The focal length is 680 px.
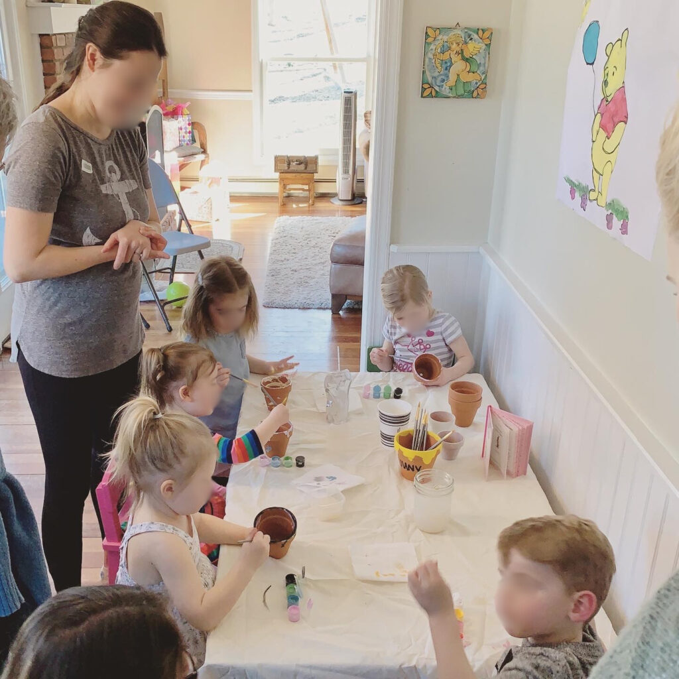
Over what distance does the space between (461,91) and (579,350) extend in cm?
118

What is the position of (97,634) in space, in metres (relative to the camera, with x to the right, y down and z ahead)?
(-0.30, 0.36, 0.83)

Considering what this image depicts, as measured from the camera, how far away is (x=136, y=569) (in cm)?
133

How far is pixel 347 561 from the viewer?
140 centimetres

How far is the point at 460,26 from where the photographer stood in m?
2.40

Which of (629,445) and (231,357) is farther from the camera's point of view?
(231,357)

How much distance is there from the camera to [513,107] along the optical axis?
7.81ft

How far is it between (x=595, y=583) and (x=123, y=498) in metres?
1.15

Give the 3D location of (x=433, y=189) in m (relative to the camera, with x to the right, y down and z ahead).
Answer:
(0.36, -0.57, 2.60)

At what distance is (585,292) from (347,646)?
3.43ft

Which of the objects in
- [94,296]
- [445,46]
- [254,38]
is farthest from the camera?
[254,38]

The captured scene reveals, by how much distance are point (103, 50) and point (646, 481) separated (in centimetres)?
143

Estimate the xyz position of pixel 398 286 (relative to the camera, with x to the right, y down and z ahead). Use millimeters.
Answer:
(195, -173, 2240)

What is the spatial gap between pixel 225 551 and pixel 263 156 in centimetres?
636

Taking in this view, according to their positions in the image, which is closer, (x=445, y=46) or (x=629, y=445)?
(x=629, y=445)

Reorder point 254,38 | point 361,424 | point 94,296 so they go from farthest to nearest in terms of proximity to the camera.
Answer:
1. point 254,38
2. point 361,424
3. point 94,296

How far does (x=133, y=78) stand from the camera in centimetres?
149

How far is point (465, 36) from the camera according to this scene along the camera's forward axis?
2396 millimetres

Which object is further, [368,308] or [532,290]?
[368,308]

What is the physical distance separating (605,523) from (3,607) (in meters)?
1.24

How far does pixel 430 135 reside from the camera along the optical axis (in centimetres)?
253

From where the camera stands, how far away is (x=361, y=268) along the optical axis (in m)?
4.23

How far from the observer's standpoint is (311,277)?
16.5 ft
